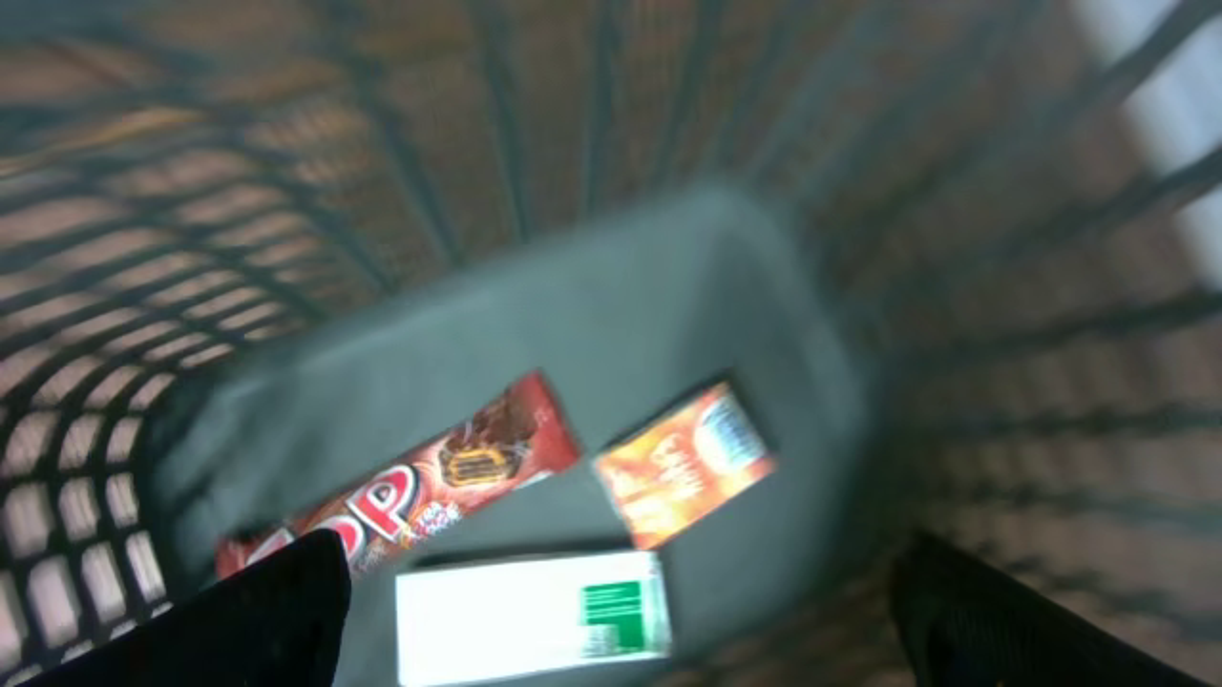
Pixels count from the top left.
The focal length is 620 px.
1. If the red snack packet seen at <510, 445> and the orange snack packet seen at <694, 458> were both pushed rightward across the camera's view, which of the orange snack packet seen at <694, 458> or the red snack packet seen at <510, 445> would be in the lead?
the orange snack packet
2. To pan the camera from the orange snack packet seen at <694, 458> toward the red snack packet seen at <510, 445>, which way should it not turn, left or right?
right
